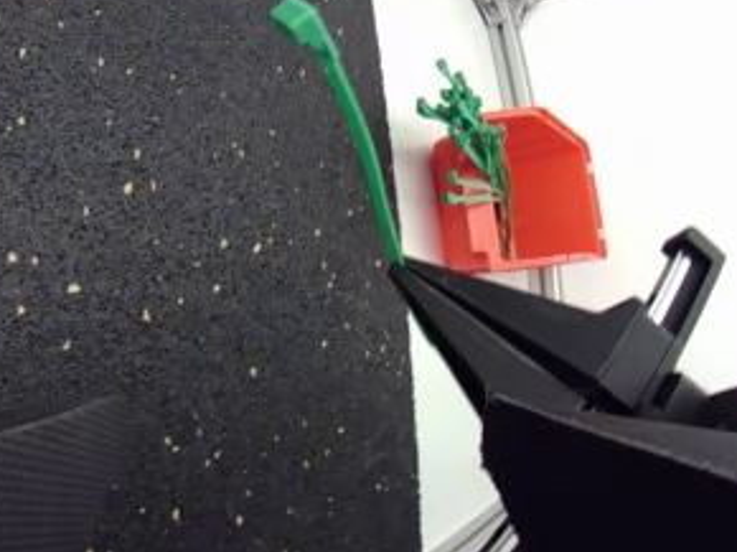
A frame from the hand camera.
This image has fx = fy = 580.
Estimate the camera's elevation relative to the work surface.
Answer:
9.3 inches
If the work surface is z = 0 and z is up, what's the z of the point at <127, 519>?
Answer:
0.0 inches
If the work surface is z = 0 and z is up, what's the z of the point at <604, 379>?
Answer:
8.0 inches
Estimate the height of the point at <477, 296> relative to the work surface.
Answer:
6.5 inches
